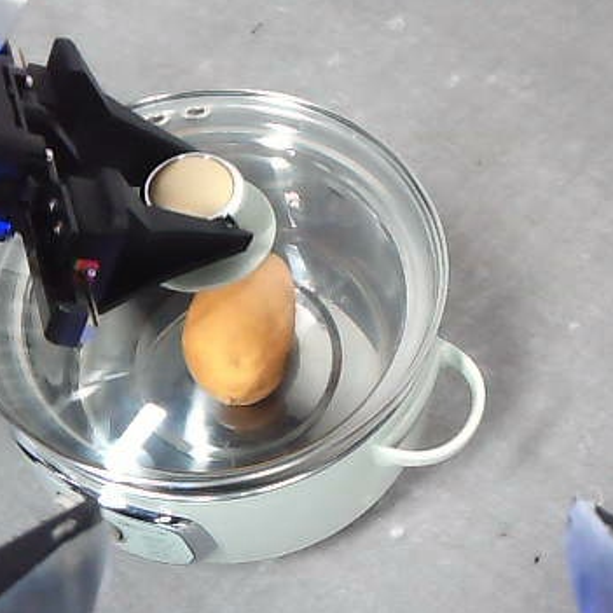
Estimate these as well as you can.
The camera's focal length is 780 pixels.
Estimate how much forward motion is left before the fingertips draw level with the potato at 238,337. 29.4 centimetres
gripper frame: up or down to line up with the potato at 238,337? Down
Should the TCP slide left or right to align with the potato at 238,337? Left
